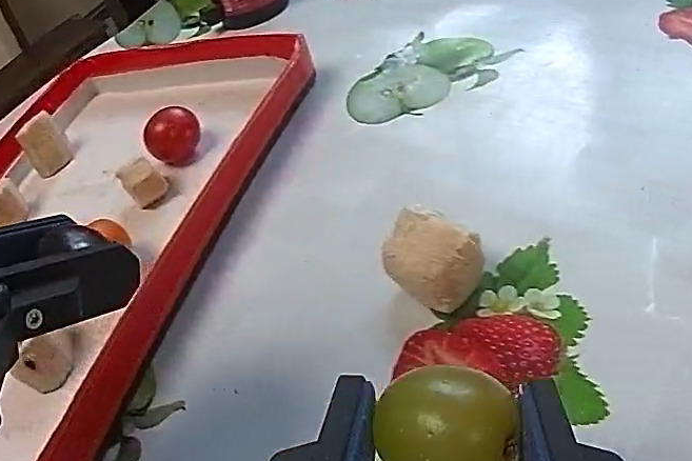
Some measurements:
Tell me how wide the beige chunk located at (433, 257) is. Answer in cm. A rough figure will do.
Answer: About 4 centimetres, judging by the image.
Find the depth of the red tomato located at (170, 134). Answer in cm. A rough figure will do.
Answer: Close to 33 centimetres.
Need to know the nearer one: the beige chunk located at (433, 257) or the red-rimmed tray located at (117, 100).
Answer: I'd say the beige chunk.
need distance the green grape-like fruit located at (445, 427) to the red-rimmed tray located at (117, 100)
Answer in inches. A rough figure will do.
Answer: It's about 16 inches.
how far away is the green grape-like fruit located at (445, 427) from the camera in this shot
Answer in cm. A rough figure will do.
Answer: Roughly 11 centimetres from the viewpoint.
